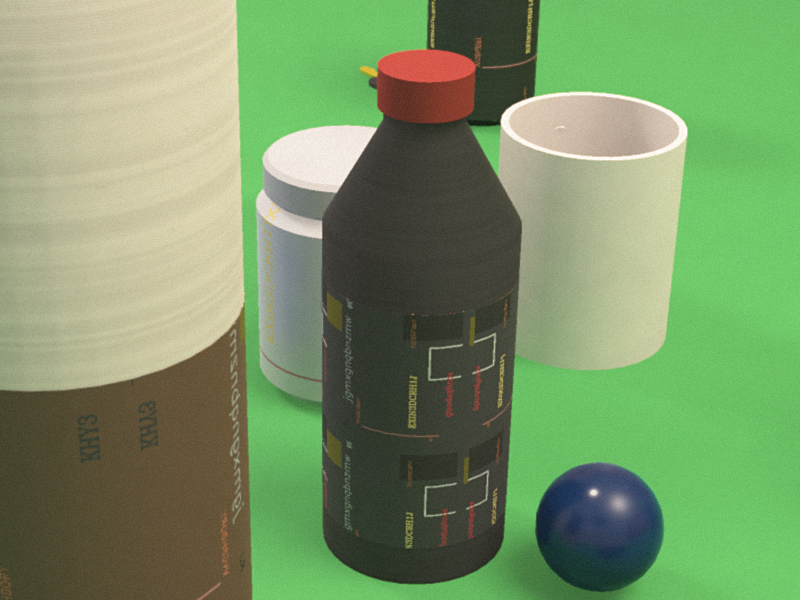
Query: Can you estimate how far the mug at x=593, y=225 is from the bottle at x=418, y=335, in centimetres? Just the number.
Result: 16.7
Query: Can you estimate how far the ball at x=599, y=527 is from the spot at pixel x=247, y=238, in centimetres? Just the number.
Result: 31.6
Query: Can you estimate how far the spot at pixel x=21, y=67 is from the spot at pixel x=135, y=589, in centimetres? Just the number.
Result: 13.2
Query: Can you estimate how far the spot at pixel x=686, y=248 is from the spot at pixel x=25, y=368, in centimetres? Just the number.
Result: 48.9
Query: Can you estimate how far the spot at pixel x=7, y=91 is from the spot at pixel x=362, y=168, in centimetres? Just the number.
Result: 19.5
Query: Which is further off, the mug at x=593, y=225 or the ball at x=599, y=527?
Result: mug
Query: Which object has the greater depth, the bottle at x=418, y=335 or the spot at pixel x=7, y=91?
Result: bottle at x=418, y=335
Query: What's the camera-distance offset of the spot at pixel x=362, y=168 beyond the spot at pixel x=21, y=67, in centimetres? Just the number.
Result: 18.5
